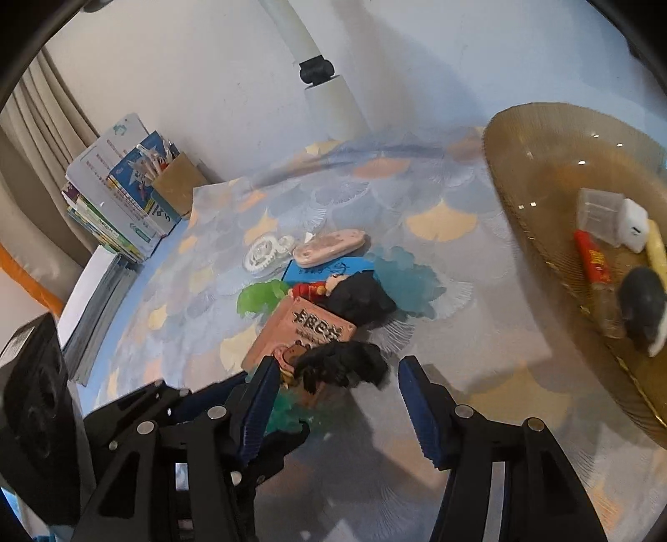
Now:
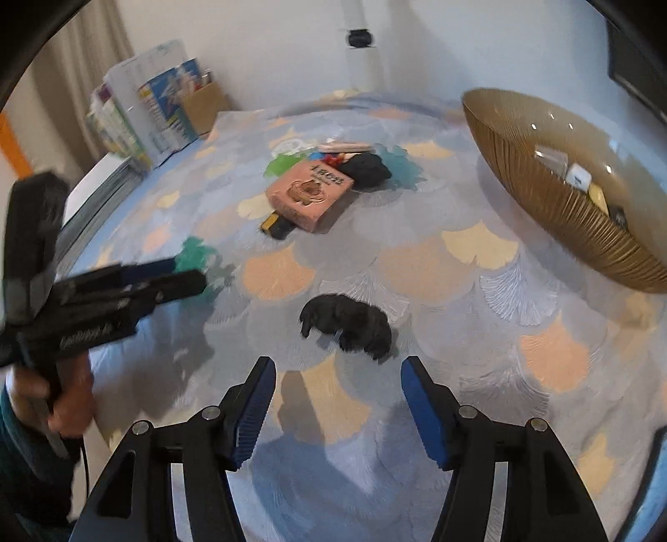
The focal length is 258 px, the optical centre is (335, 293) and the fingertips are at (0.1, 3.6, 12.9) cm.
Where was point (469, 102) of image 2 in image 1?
[488, 147]
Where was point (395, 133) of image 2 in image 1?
[392, 201]
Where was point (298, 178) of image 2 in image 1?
[279, 340]
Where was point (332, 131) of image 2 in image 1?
[311, 214]
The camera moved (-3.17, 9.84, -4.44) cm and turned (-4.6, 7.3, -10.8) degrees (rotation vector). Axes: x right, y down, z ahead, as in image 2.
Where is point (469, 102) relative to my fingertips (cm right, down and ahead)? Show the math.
Same point in image 1: (488, 147)
Lens distortion: too large to triangulate
Depth ≈ 15.3 cm
Right of the camera ≈ 11.5 cm
Down from the camera ≈ -16.4 cm
Offset = (right, down, depth) - fingertips = (11.5, -16.4, 15.3) - (0.1, 3.6, 12.9) = (11.4, -20.0, 2.4) cm
If I closed now, would that point be between the fingertips? no
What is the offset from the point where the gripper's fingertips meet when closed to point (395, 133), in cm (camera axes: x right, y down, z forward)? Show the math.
Same point in image 1: (392, 201)
Lens distortion: too large to triangulate
Depth ≈ 25.1 cm
Right of the camera ≈ 7.0 cm
Down from the camera ≈ -18.6 cm
Offset = (right, down, depth) - fingertips = (7.0, -18.6, 25.1) - (0.1, 3.6, 12.9) = (6.9, -22.2, 12.2) cm
If I closed now, would that point be between the fingertips? no
